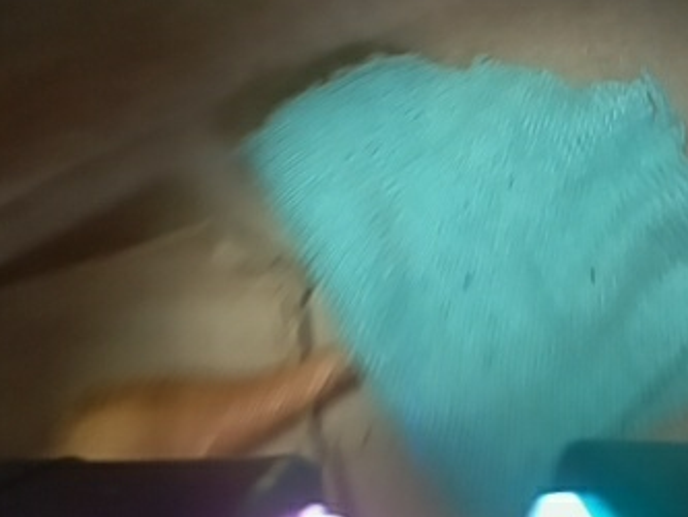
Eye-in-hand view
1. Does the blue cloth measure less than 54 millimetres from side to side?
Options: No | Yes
No
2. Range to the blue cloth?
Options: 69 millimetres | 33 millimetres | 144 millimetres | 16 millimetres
144 millimetres
